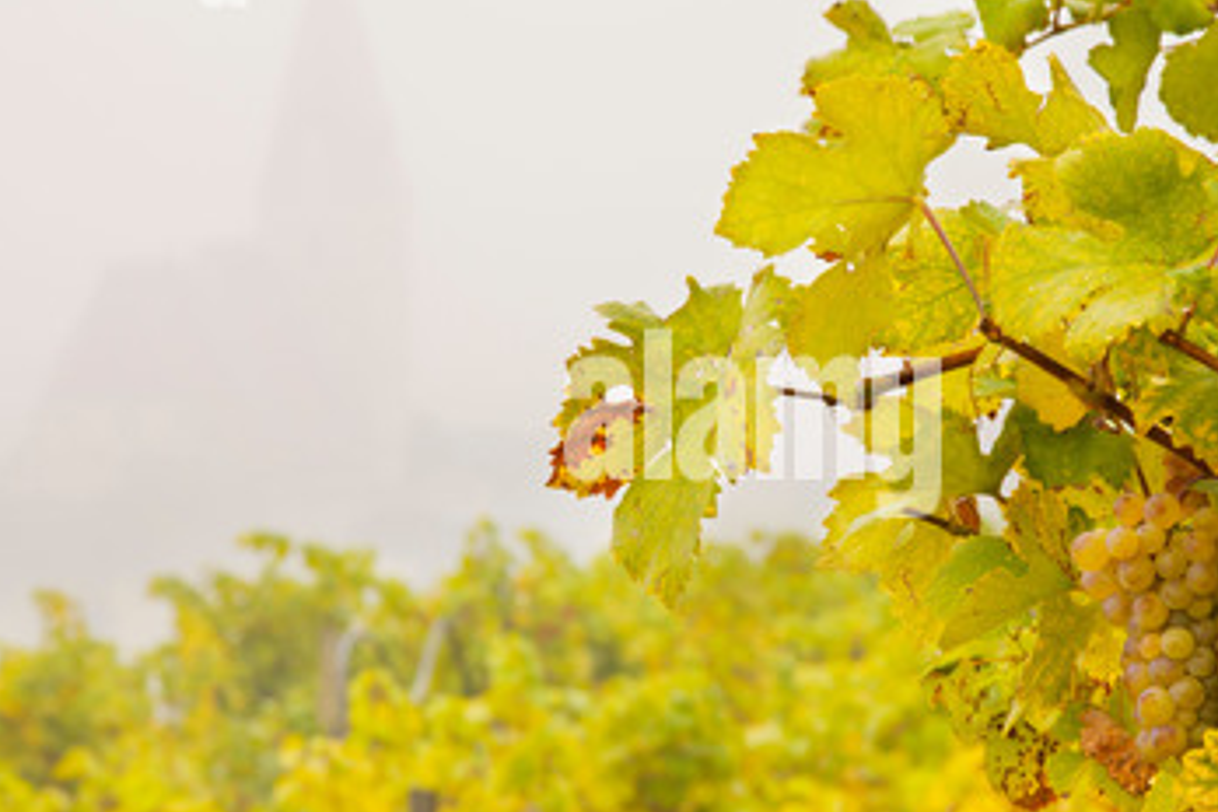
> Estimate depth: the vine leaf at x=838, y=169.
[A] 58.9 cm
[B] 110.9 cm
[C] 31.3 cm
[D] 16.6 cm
B
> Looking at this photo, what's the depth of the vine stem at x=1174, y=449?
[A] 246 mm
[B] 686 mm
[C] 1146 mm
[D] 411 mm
C
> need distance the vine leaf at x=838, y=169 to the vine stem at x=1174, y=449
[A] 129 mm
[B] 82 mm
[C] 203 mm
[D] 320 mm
C
